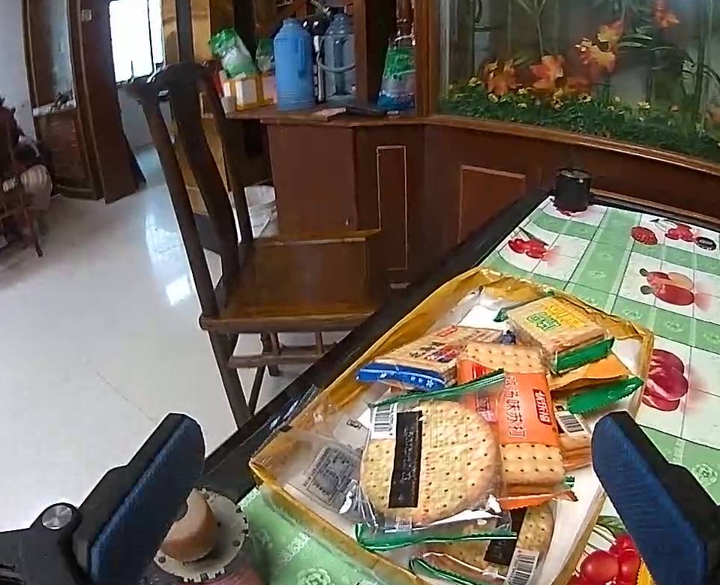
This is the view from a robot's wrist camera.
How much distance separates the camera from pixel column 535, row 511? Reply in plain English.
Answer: Pixel column 535, row 511 appears at a camera distance of 23.8 cm.
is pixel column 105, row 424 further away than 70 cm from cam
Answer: Yep
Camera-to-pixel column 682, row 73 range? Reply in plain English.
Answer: The distance between the lens and pixel column 682, row 73 is 100.0 cm.
